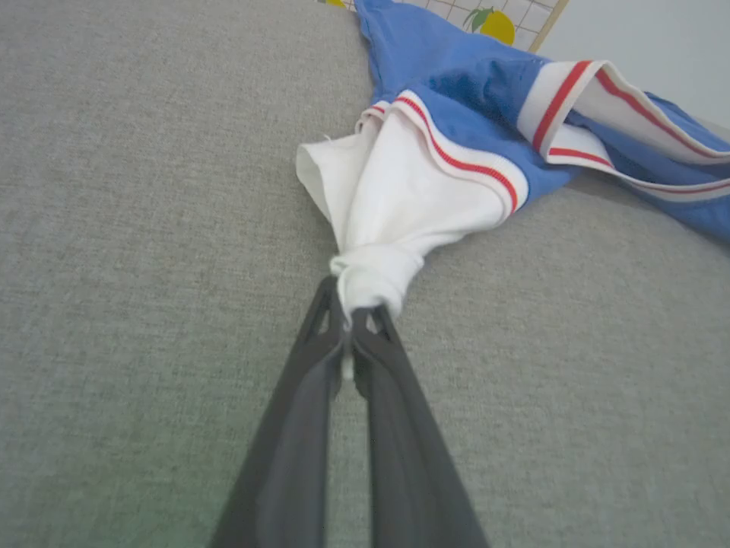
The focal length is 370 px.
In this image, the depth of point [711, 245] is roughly 23 centimeters.
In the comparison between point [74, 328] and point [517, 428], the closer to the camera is point [74, 328].
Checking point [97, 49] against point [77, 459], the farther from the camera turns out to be point [97, 49].
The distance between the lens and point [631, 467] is 14 centimeters.
